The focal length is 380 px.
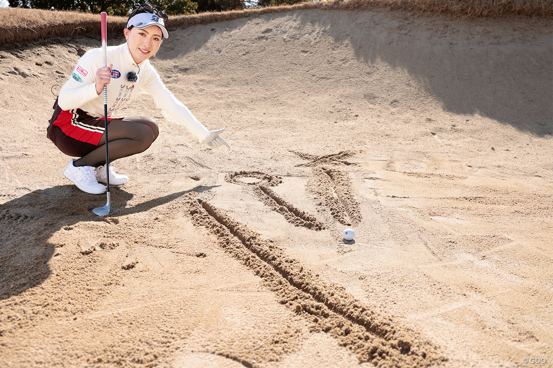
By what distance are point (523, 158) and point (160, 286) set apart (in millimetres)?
4563

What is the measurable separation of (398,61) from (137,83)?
563 centimetres

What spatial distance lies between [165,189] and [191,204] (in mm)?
468

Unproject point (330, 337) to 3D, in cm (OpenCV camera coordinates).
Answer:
(27, 76, 188)

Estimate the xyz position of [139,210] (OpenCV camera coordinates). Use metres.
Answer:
(-1.12, 0.22, 3.10)

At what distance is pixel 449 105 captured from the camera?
6.30 meters

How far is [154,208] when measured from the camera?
3145 mm

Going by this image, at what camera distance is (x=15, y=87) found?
554 centimetres

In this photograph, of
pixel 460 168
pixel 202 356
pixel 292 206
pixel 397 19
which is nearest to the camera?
pixel 202 356

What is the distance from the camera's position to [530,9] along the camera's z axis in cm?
727

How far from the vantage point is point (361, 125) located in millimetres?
5770

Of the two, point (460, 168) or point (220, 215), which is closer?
point (220, 215)

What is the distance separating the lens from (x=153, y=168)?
4.02 m

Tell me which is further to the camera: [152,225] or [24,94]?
[24,94]

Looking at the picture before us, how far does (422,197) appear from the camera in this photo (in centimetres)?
353

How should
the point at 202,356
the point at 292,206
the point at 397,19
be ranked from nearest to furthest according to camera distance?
the point at 202,356
the point at 292,206
the point at 397,19

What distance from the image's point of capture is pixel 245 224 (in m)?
2.93

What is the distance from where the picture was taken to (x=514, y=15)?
7.45 meters

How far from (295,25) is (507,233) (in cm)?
688

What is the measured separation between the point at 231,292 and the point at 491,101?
6.00 metres

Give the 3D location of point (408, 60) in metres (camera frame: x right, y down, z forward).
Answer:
(2.54, -2.38, 7.32)

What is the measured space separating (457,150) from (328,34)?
4.34 meters
